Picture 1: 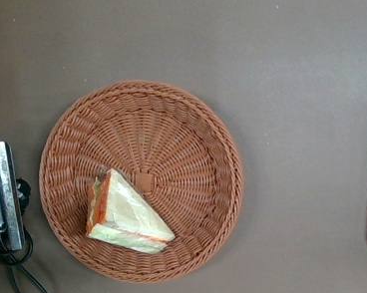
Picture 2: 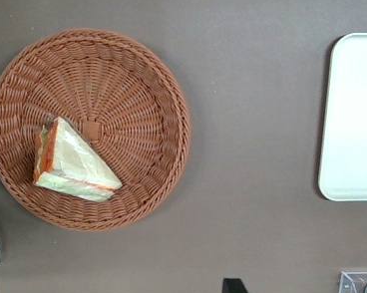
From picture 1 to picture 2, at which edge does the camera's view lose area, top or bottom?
top
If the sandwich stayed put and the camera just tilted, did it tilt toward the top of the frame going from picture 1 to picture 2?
no
